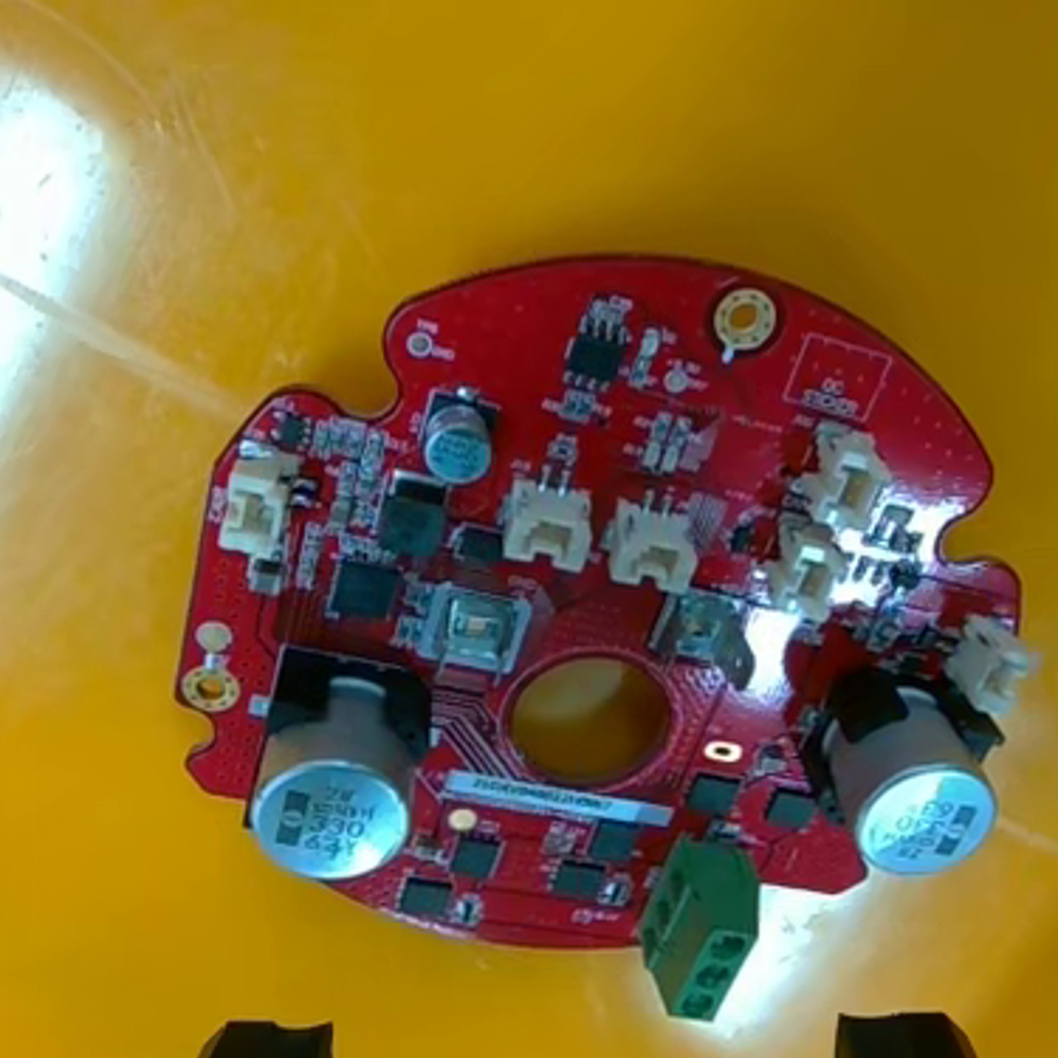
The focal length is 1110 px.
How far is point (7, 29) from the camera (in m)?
0.10
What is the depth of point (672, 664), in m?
0.13
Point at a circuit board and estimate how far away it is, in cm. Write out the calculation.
Pixel: (599, 605)
Edges: (214, 467), (1001, 747)
Size in pixels = √((1001 - 214)² + (747 - 467)²) = 835 px
Real size ≈ 9.0 cm
Depth = focal length × real size / size in pixels = 1110 × 9.0 / 835 = 12.0 cm
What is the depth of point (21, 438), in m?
0.12
